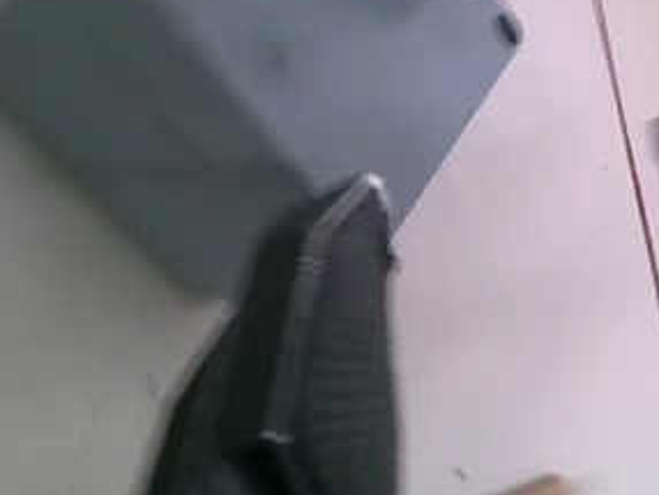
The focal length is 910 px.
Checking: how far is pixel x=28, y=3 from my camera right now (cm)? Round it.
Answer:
Roughly 13 centimeters.
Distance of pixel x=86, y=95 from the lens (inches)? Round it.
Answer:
Roughly 5 inches.
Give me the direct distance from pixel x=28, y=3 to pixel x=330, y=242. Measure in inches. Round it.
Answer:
Roughly 3 inches.
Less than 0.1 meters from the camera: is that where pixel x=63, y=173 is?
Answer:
No.
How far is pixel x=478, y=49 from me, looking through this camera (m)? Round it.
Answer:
Roughly 0.16 meters.
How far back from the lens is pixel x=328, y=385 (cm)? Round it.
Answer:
Roughly 7 centimeters.
